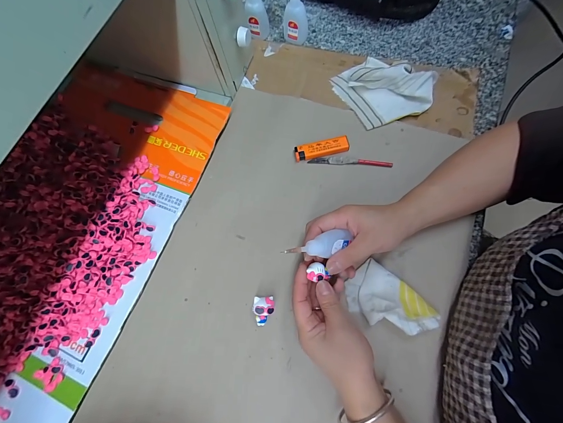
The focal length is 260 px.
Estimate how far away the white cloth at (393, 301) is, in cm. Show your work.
Edges: (356, 270), (435, 328)
Actual size parallel to the image plane ~ 11.8 cm
Size in the image = sqrt((435 - 356)**2 + (328 - 270)**2) = 98 px
Depth = focal length * actual size / size in the image = 260 * 11.8 / 98 = 31.3 cm
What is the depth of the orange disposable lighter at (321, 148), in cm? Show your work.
Edges: (294, 154), (348, 143)
Actual size parallel to the image plane ~ 8.4 cm
Size in the image = sqrt((348 - 294)**2 + (154 - 143)**2) = 55 px
Depth = focal length * actual size / size in the image = 260 * 8.4 / 55 = 39.7 cm
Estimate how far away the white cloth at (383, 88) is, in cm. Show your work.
Edges: (329, 80), (436, 80)
Actual size parallel to the image plane ~ 16.8 cm
Size in the image = 436 - 329 = 107 px
Depth = focal length * actual size / size in the image = 260 * 16.8 / 107 = 40.8 cm
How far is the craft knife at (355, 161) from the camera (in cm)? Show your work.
Edges: (309, 160), (393, 164)
Actual size parallel to the image plane ~ 12.3 cm
Size in the image = sqrt((393 - 309)**2 + (164 - 160)**2) = 84 px
Depth = focal length * actual size / size in the image = 260 * 12.3 / 84 = 38.1 cm
